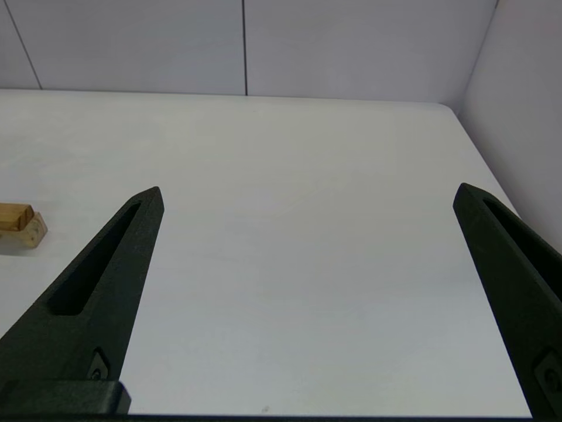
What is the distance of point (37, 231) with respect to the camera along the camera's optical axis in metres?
0.393

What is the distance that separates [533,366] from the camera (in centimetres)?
8.3

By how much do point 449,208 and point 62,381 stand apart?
1.539 feet

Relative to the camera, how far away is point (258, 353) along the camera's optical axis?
31.4 centimetres

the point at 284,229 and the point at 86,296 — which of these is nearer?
the point at 86,296

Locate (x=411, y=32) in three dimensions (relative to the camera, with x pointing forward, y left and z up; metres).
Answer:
(0.598, -0.205, 0.281)

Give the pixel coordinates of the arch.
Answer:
(32, 231)

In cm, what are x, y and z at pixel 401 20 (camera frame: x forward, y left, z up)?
(58.6, -18.6, 29.3)

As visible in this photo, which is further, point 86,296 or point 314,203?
point 314,203

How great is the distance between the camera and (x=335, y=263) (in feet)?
1.280

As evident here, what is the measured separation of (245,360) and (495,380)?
0.200m

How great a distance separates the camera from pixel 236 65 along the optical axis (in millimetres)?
643

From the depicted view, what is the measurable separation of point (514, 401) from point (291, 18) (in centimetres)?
56.0

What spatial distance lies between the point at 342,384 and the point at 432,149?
0.393 metres

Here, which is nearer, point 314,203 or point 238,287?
point 238,287

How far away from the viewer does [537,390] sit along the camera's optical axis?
0.268 ft

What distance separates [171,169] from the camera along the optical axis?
20.09 inches

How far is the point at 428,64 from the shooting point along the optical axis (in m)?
0.629
